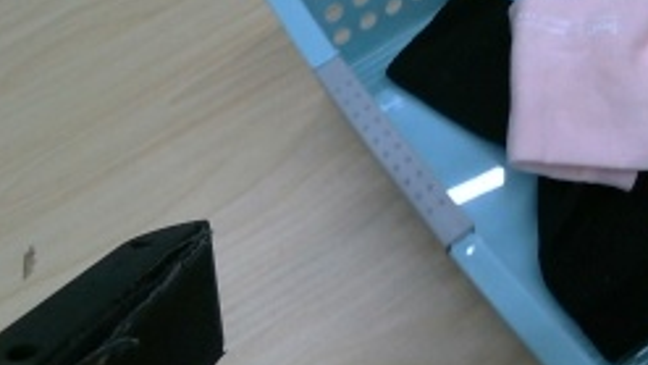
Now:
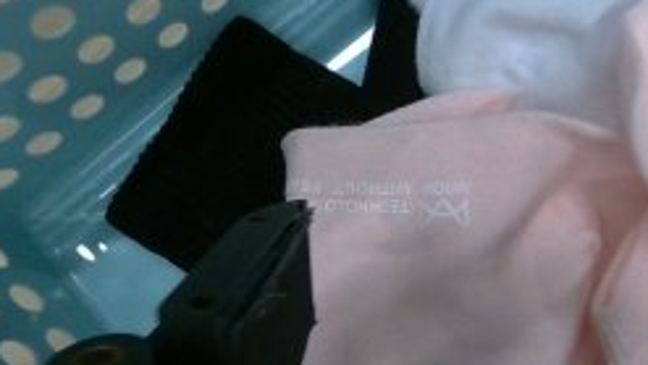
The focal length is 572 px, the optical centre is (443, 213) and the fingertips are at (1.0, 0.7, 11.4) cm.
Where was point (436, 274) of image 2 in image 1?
[597, 58]
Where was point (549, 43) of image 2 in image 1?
out of view
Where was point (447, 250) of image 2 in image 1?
[603, 46]
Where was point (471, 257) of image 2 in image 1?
[617, 48]
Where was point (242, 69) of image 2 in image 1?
[473, 3]
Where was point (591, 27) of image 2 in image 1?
out of view
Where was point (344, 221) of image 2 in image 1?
[545, 34]
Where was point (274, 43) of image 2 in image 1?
out of view
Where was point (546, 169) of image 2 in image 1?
out of view
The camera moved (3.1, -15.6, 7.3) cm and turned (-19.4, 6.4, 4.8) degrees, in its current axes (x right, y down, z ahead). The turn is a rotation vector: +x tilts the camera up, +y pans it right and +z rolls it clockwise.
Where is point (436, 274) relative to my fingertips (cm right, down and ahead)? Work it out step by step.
Match in image 1: (597, 58)
Lens distortion: small
With the camera's turn undone = (597, 58) rotated by (19.4, -6.4, -4.8) degrees = (526, -186)
Disparity in y = -186 - 274 = -460 px
Pixels from centre = -186 - 213 = -399 px
Depth = (focal length · move down - pixels from centre · move ahead) / disparity = (572 · (-15.6) - (-399) · 7.3) / (-460) = (-8923.2 - (-2912.7)) / (-460) = -6010.5 / (-460) = 13.1 cm
Right of the camera = (x - centre x) · depth / focal length = (436 - 443) · 13.1 / 572 = -0.2 cm
Down from the camera = (y - centre y) · depth / focal length = (274 - 213) · 13.1 / 572 = 1.4 cm
From the fingertips = (right, down, depth) - fingertips = (-0.2, 1.4, 13.1) - (1.0, 0.7, 11.4) = (-1.2, 0.7, 1.7) cm
Between the fingers? maybe
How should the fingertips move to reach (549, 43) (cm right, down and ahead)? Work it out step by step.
Match in image 1: out of view, so can't triangulate
Depth by eye ≈ 14.8 cm
Right of the camera = (x - centre x) · depth / focal length = (549 - 443) · 14.8 / 572 = 2.7 cm
Down from the camera = (y - centre y) · depth / focal length = (43 - 213) · 14.8 / 572 = -4.4 cm
From the fingertips = (right, down, depth) - fingertips = (2.7, -4.4, 14.8) - (1.0, 0.7, 11.4) = (1.7, -5.1, 3.4) cm
Between the fingers? no
